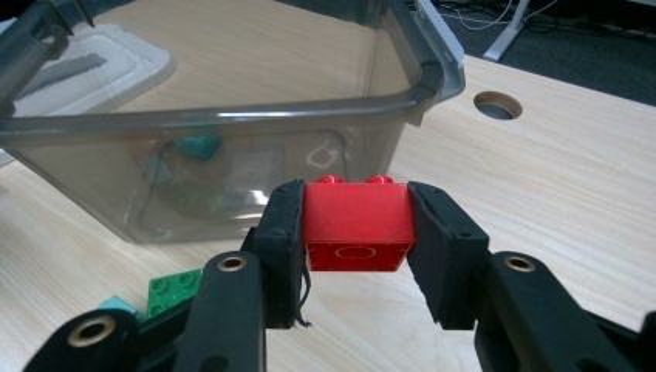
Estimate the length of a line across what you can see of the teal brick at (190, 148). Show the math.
Physical span ≈ 2.1 cm
Edges: (174, 148), (217, 148)
Span in pixels = 217 − 174 = 43 px
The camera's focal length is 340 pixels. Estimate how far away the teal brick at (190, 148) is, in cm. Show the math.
Depth = focal length × physical span / span in pixels = 340 × 2.1 / 43 = 16.6 cm
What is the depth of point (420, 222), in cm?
9.0
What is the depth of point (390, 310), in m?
0.220
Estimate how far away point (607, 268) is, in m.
0.239
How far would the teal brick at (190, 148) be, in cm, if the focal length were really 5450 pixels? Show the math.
Depth = focal length × physical span / span in pixels = 5450 × 2.1 / 43 = 266.2 cm
